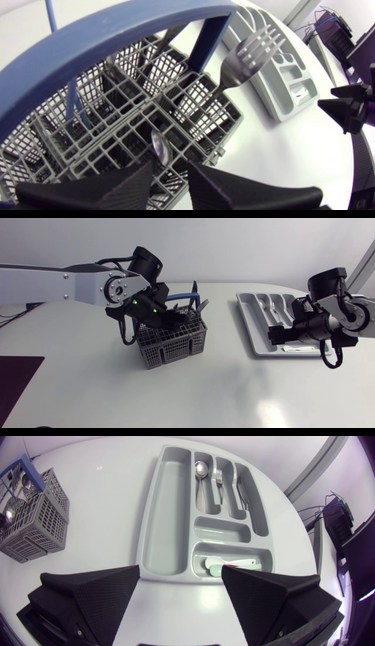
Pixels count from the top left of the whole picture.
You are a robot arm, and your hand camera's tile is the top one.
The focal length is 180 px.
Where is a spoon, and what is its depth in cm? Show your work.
Position in the image: (159, 147)
Edge pixels: (153, 130), (169, 161)
Span in pixels = √((169 − 153)² + (161 − 130)²) = 35 px
Actual span ≈ 2.8 cm
Distance from the camera = focal length × actual span ÷ span in pixels = 180 × 2.8 ÷ 35 = 14.4 cm
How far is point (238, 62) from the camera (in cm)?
12.6
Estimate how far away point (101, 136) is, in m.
0.129
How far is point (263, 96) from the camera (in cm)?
34.4
